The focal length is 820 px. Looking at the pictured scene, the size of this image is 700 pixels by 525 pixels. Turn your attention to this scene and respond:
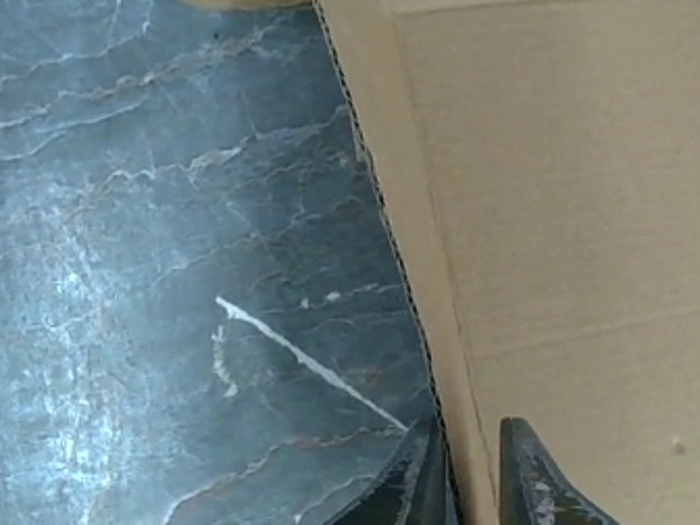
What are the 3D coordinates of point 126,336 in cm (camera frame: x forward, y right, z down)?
(20.3, -5.3, 1.8)

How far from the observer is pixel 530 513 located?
0.093 m

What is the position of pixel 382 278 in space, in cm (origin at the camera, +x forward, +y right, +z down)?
(20.9, 0.9, 0.4)

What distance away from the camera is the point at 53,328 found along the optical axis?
0.656 ft

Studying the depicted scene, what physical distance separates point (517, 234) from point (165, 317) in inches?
3.46

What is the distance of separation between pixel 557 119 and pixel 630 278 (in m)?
0.045

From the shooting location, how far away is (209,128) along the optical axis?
0.653 ft

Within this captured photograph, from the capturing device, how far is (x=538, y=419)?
204mm

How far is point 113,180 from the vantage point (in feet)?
0.648

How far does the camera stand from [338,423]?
0.213m

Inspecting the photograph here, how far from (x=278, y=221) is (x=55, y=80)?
0.057 m

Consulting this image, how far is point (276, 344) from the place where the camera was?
8.18 inches

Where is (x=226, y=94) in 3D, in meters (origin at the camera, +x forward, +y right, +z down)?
(0.198, -0.028, -0.038)

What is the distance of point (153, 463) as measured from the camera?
0.681ft

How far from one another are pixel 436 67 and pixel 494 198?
0.034 metres

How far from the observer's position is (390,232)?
0.203 meters

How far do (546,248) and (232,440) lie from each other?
9.3cm

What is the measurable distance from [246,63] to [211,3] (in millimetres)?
15
